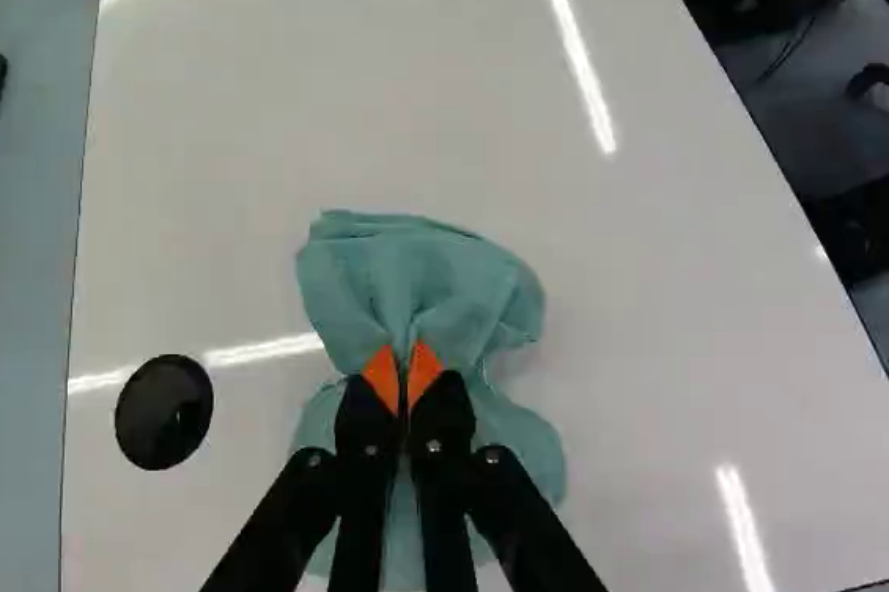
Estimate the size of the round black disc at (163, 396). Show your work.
Physical size ≈ 8.4 cm
Edge pixels: (163, 355), (163, 469)
Apparent size = 469 - 355 = 114 px
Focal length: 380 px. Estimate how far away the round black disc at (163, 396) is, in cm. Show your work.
Depth = focal length × physical size / apparent size = 380 × 8.4 / 114 = 28.0 cm
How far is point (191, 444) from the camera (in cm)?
27.2
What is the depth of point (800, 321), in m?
0.227
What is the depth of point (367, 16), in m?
0.361
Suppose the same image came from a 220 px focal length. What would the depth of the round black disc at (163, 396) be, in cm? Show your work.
Depth = focal length × physical size / apparent size = 220 × 8.4 / 114 = 16.2 cm
